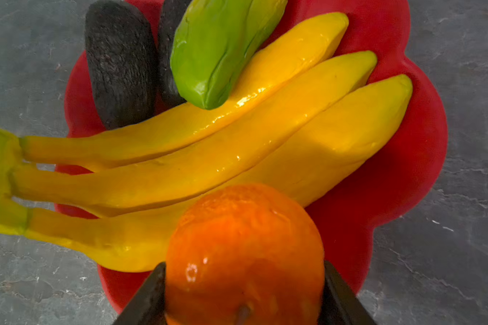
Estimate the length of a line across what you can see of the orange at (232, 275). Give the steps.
Actual size: about 5.1 cm
Endpoints: (166, 275), (323, 275)
Size in pixels = 323 - 166 = 157 px
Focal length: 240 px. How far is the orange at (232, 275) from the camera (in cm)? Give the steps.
Distance = focal length * actual size / size in pixels = 240 * 5.1 / 157 = 7.8 cm
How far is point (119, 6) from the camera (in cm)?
17.2
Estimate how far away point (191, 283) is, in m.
0.074
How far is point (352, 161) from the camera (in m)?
0.128
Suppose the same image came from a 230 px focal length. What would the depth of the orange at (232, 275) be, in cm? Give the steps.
Distance = focal length * actual size / size in pixels = 230 * 5.1 / 157 = 7.5 cm
